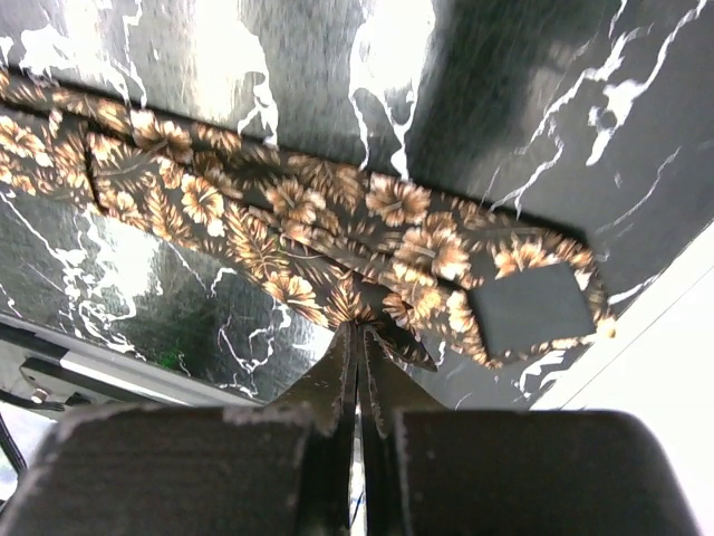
What depth does the camera see the spot at (453, 28) at?

Somewhere near 13 cm.

Between the spot at (215, 315) and the spot at (462, 306), which is at greater depth?

The spot at (215, 315) sits farther back.

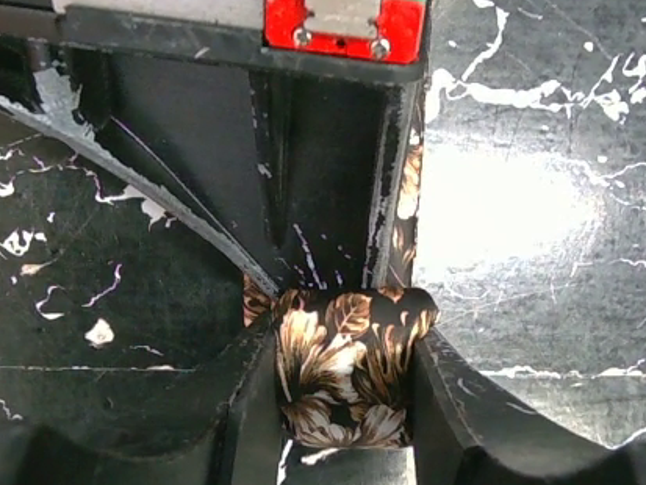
What depth does the camera see the spot at (491, 197) at?

Somewhere near 16 cm.

Between the spot at (82, 412) and the spot at (291, 330), which is at greater depth?

The spot at (82, 412) sits farther back.

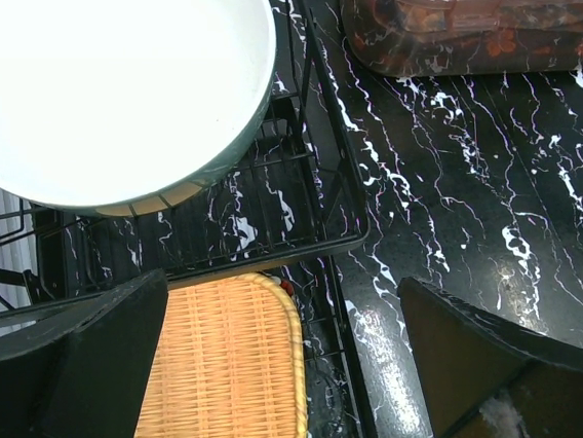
What depth does the camera see the spot at (474, 193) at?

Somewhere near 48 cm.

